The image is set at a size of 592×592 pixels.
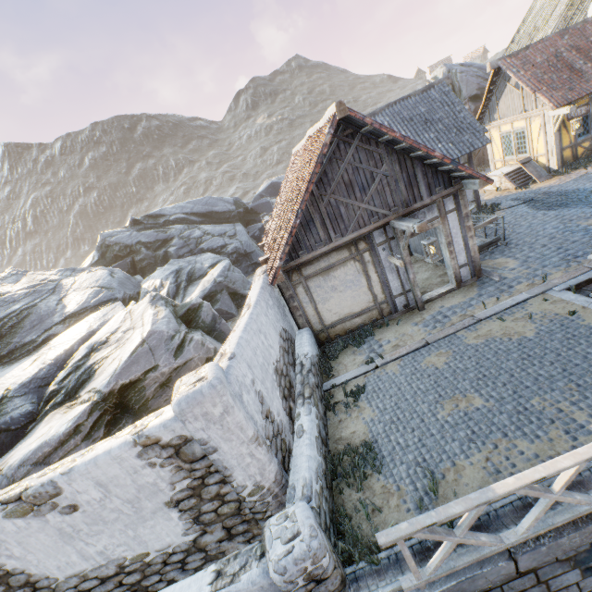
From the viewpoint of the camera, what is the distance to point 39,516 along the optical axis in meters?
4.15

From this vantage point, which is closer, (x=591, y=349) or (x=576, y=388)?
(x=576, y=388)

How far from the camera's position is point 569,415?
15.8 feet

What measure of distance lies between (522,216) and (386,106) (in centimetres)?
757

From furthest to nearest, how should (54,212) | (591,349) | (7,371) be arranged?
1. (54,212)
2. (7,371)
3. (591,349)

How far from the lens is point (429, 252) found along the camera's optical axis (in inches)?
279

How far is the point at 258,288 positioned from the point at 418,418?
4.72 meters

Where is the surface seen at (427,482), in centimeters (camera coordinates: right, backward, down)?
(205, -461, 290)

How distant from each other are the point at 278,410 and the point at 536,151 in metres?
18.0

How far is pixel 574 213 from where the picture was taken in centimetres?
1041

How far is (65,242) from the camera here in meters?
74.4

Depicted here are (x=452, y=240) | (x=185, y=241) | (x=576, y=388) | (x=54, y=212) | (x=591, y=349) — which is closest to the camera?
(x=576, y=388)

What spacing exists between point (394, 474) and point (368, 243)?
567 centimetres

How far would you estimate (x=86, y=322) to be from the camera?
503 inches

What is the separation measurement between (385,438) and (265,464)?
8.60 ft

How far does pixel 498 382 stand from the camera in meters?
5.88

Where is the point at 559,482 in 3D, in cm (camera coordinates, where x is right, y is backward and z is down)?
(309, -347, 219)

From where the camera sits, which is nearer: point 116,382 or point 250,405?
point 250,405

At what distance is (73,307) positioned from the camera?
1450 centimetres

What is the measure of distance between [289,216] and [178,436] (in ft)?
19.2

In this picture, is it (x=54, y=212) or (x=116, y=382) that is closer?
(x=116, y=382)

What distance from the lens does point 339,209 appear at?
7.79 metres

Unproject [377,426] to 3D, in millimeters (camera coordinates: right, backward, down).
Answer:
(1694, -6125, 2708)
